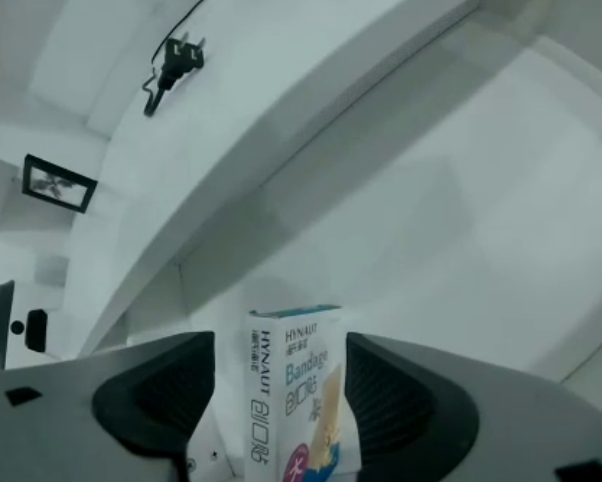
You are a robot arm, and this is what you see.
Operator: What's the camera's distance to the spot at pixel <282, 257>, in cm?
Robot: 20.3
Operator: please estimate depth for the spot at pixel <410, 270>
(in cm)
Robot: 14.6
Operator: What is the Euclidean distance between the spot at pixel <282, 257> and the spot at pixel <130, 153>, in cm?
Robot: 18.5
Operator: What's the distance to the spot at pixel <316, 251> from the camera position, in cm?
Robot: 18.6
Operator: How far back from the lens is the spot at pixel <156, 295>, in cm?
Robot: 23.2
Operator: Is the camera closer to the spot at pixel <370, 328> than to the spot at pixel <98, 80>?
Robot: Yes.
